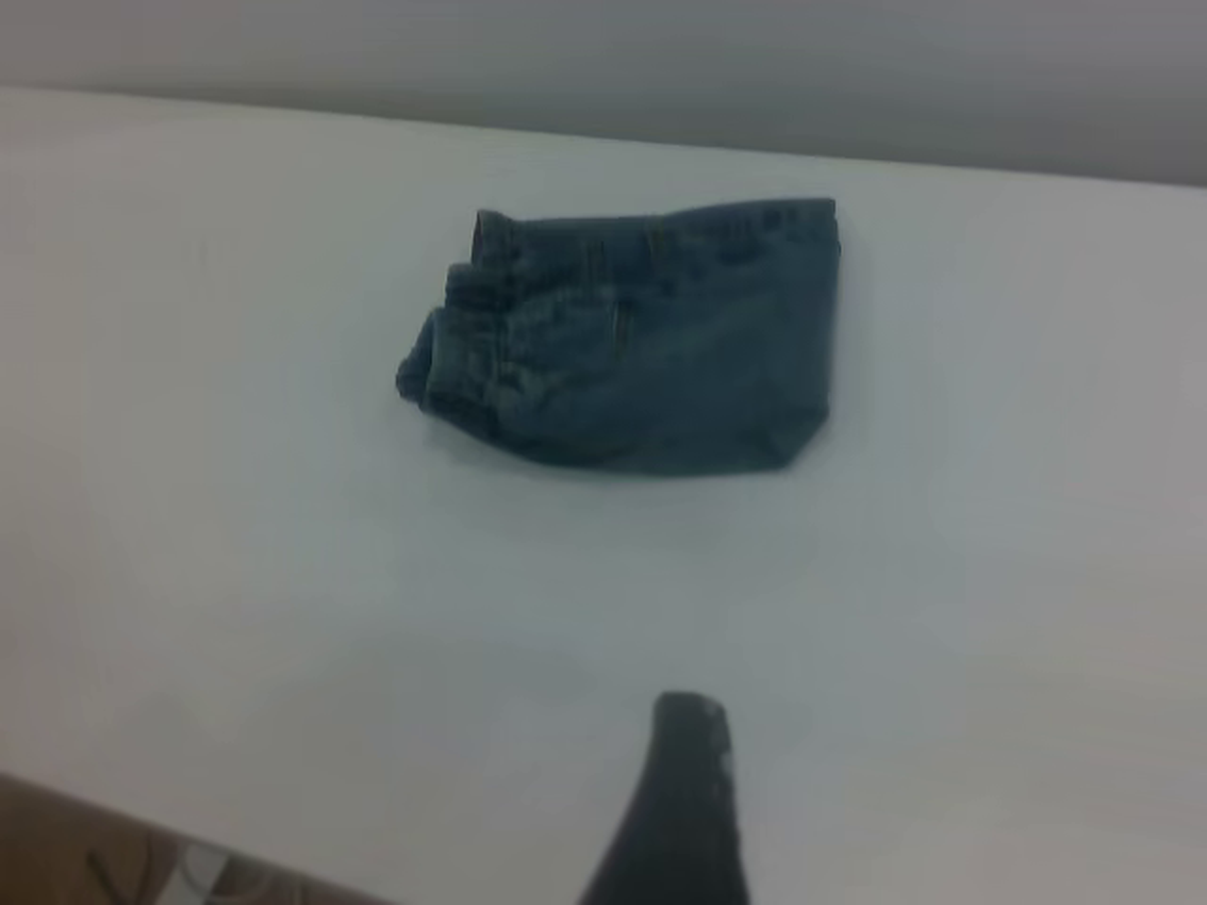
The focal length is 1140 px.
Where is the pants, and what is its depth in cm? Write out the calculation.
Location: (632, 342)
Edges: (410, 351), (832, 334)
Size in pixels = √((832 - 410)² + (351 - 334)²) = 422 px
Real size ≈ 25.6 cm
Distance from the camera = focal length · real size / size in pixels = 1140 · 25.6 / 422 = 69.2 cm
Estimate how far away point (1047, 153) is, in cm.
85.4
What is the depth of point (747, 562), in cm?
63.1
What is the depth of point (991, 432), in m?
0.654
